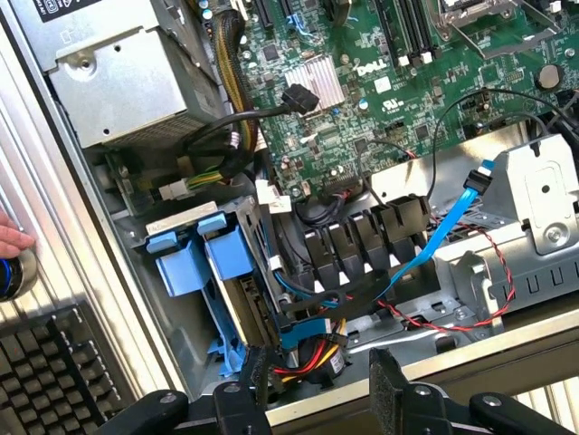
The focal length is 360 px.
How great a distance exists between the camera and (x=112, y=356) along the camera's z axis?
0.392 meters

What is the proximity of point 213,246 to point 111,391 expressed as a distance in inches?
10.76

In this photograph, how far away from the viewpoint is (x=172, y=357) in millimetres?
217

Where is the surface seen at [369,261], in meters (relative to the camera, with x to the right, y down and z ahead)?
(0.063, 0.031, 0.279)

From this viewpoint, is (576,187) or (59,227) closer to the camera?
(576,187)

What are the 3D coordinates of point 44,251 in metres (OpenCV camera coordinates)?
(-0.263, 0.032, 0.379)

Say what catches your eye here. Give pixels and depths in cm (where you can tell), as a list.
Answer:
- blue data cable [433, 245]
- disk [237, 304]: 22.6 cm

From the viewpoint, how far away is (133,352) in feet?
1.312

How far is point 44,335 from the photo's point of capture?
355 millimetres

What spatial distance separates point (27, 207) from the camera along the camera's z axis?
0.372 m

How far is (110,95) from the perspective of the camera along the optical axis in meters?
0.190

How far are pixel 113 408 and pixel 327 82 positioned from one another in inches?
15.64

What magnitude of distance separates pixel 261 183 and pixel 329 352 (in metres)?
0.139

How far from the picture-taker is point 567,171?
10.32 inches

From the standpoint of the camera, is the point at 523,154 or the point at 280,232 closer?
the point at 523,154

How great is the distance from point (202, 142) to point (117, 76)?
128 millimetres

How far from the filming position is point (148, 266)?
0.729ft

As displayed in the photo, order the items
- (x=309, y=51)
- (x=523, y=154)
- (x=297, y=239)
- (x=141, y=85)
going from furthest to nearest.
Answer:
(x=297, y=239) → (x=309, y=51) → (x=523, y=154) → (x=141, y=85)
